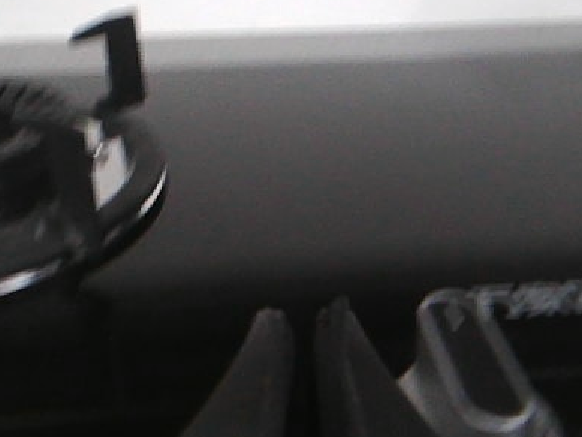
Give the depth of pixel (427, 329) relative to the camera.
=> about 180 mm
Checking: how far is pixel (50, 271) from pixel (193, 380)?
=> about 81 mm
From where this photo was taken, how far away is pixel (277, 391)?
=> about 88 mm
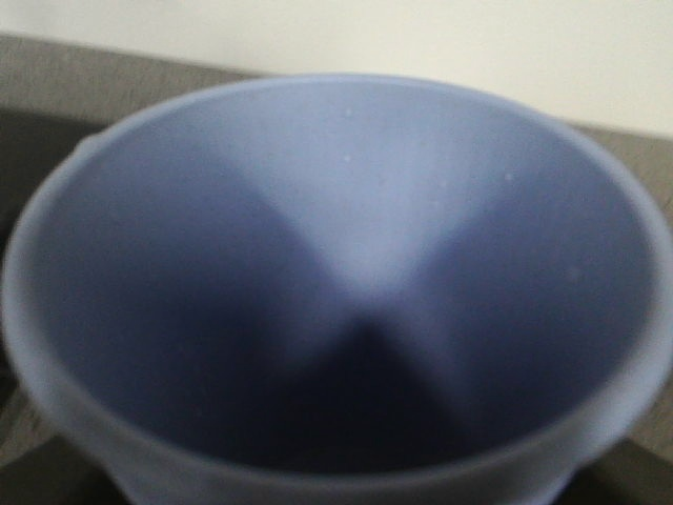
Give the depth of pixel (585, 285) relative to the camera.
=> about 89 mm
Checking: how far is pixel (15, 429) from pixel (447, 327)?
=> about 161 mm
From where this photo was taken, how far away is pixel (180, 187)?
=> about 105 mm
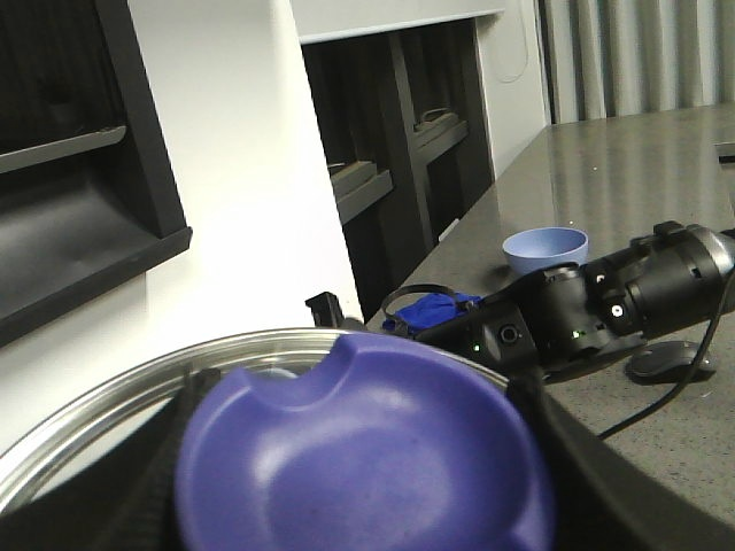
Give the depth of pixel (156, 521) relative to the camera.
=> about 74 mm
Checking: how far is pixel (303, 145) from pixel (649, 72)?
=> about 2028 mm
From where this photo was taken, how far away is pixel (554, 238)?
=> about 1060 mm
